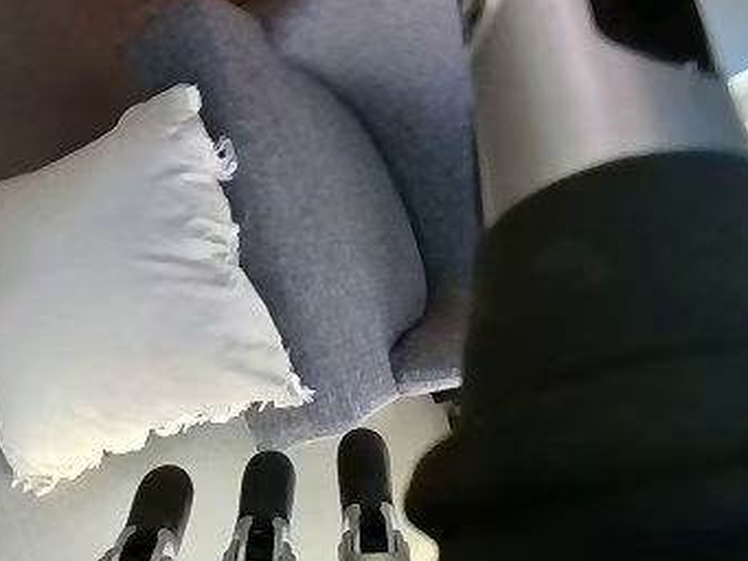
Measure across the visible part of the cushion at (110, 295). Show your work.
Real size ≈ 32.5 cm
Edges: (63, 161), (158, 432)
Size in pixels = √((158 − 63)² + (432 − 161)²) = 287 px
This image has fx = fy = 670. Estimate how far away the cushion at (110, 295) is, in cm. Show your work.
Depth = focal length × real size ÷ size in pixels = 670 × 32.5 ÷ 287 = 75.9 cm
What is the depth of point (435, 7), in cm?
106.3
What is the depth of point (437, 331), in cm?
94.0
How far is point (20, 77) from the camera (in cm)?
102.6
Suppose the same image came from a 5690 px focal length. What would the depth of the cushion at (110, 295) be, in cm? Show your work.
Depth = focal length × real size ÷ size in pixels = 5690 × 32.5 ÷ 287 = 644.3 cm
